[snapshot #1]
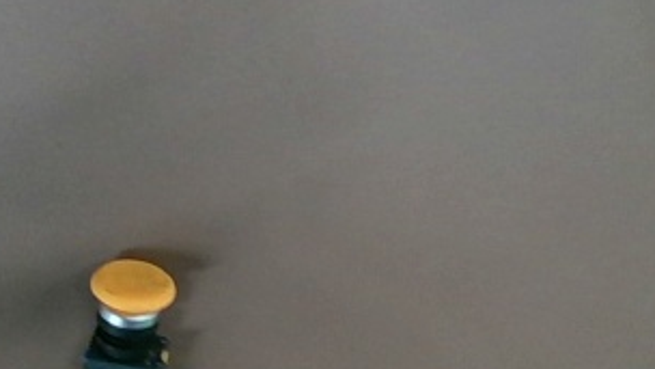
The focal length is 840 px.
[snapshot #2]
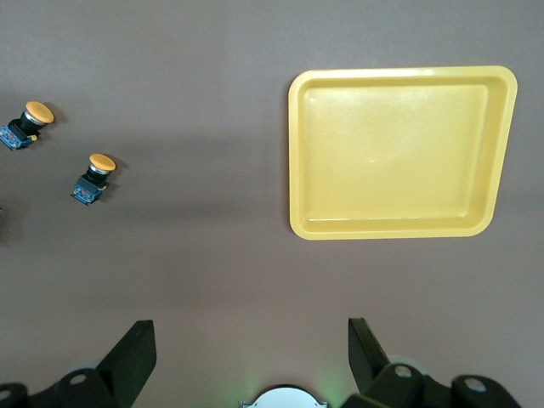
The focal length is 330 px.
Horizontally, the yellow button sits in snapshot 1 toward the left.
